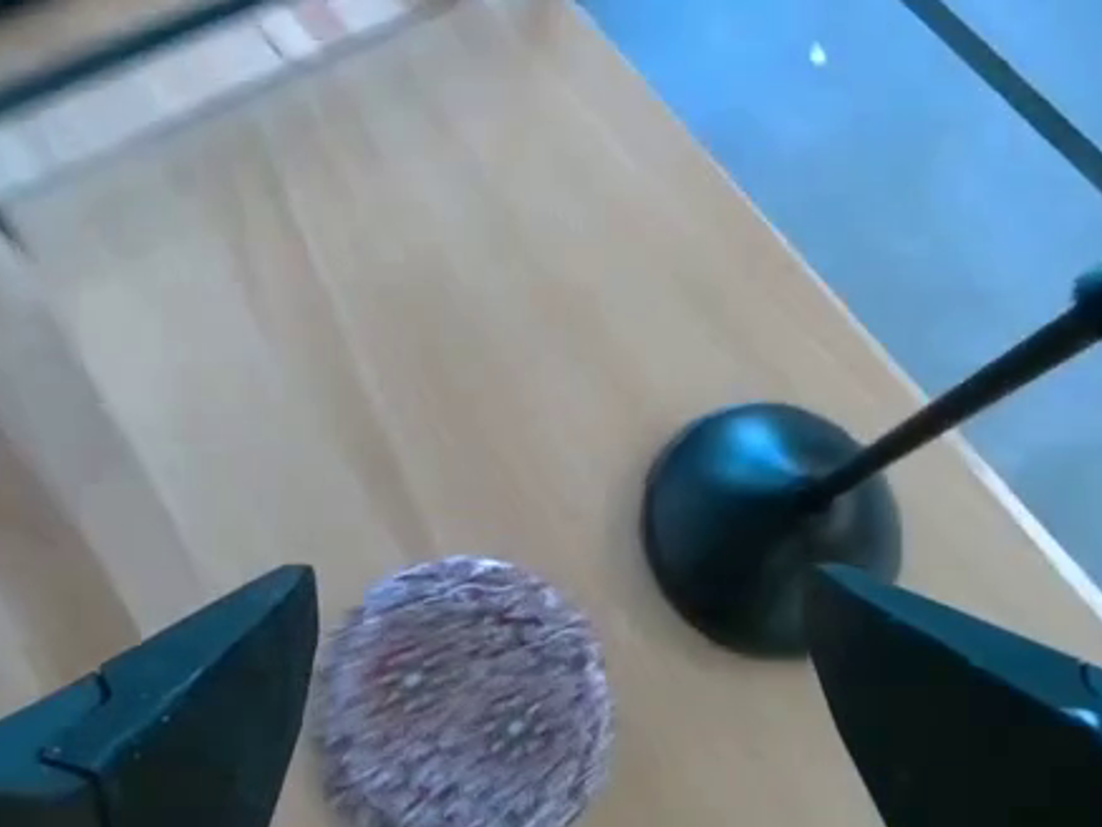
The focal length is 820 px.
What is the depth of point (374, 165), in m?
0.249
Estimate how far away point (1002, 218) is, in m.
1.449
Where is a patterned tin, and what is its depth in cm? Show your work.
Pixel: (462, 682)
Endpoints: (317, 749), (605, 684)
Size in pixels = √((605 − 317)² + (749 − 684)²) = 295 px
True size ≈ 5.8 cm
Depth = focal length × true size ÷ size in pixels = 820 × 5.8 ÷ 295 = 16.1 cm
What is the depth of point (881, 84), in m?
1.527
